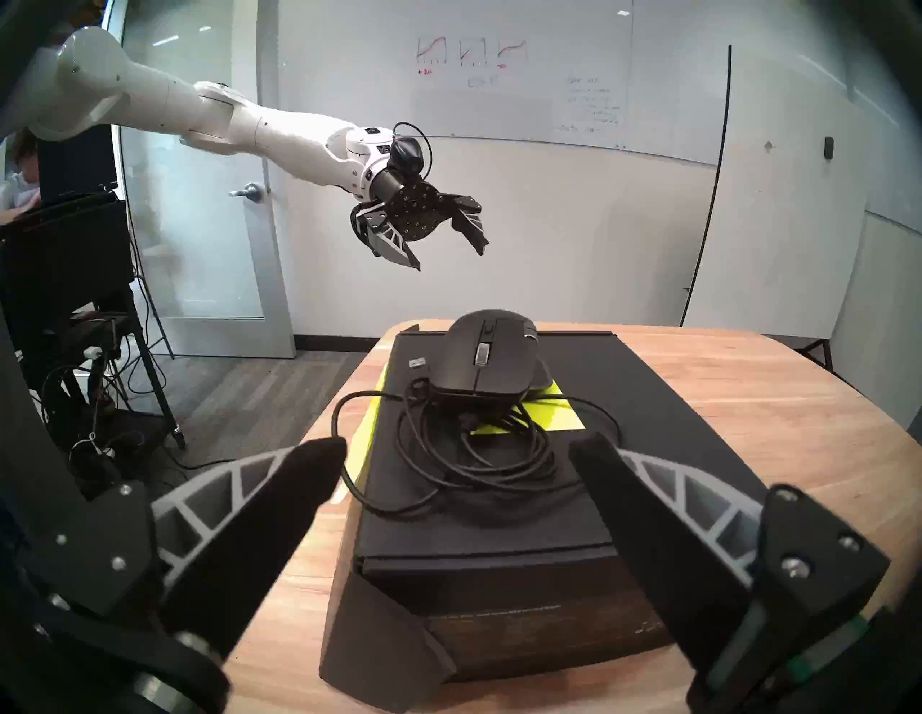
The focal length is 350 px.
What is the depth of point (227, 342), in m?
2.098
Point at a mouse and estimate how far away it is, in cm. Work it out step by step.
Position in the image: (488, 363)
Endpoints: (441, 353), (538, 358)
Apparent span = sqrt((538 - 441)**2 + (358 - 353)**2) = 97 px
Physical span ~ 5.6 cm
Distance = focal length * physical span / apparent span = 350 * 5.6 / 97 = 20.2 cm
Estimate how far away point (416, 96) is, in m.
1.619
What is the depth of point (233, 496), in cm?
6.7
